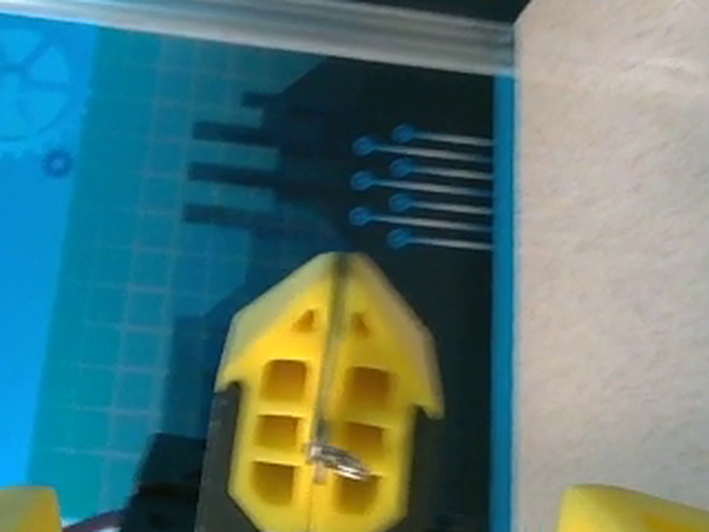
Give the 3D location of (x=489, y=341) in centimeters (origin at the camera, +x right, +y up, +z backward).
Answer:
(12.7, -7.1, -84.6)

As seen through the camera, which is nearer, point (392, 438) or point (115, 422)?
point (392, 438)

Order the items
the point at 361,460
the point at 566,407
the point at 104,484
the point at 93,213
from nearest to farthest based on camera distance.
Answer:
the point at 361,460 < the point at 566,407 < the point at 104,484 < the point at 93,213

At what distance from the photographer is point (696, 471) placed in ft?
1.561

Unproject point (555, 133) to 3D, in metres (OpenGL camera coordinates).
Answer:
(0.164, 0.110, -0.719)

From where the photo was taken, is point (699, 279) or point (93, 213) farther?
point (93, 213)

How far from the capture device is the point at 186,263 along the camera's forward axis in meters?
0.809

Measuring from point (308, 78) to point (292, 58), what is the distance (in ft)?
0.088

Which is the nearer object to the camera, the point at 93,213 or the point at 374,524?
the point at 374,524

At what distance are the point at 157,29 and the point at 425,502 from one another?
0.747 meters

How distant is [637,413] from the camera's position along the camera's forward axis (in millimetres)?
544

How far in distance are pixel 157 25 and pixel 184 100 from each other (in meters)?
0.084

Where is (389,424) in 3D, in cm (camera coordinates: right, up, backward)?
(0.8, -3.6, -20.2)

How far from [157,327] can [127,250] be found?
79mm

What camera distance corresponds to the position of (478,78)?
90.6 centimetres

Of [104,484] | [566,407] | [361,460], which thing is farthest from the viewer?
[104,484]

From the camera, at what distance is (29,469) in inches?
29.20

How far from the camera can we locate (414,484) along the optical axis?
0.660 ft

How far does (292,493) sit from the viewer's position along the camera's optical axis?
202 millimetres

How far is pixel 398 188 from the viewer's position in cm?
86.5

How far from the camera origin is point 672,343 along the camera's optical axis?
51.1cm

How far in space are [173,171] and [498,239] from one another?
0.324 metres

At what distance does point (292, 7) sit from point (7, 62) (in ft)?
0.946
